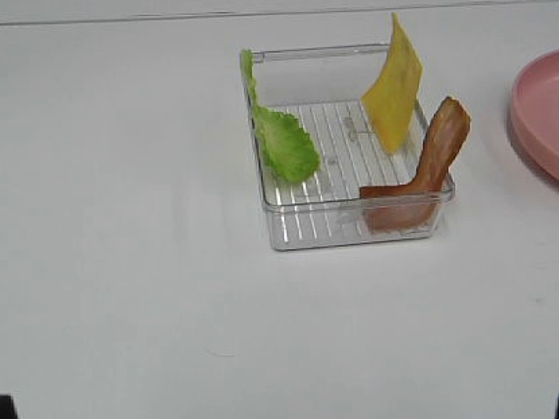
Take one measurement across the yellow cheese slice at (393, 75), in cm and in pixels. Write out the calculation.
Actual size: about 8.7 cm
Endpoints: (378, 139), (404, 32)
Size in pixels = sqrt((404 - 378)^2 + (139 - 32)^2) = 110 px
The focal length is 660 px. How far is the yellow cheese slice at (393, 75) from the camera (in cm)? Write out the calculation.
Depth = focal length * actual size / size in pixels = 660 * 8.7 / 110 = 52.2 cm
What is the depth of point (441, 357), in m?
0.421
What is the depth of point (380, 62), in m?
0.575
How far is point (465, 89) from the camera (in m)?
0.613
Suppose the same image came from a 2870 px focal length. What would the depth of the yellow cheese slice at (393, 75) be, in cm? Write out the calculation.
Depth = focal length * actual size / size in pixels = 2870 * 8.7 / 110 = 227.0 cm
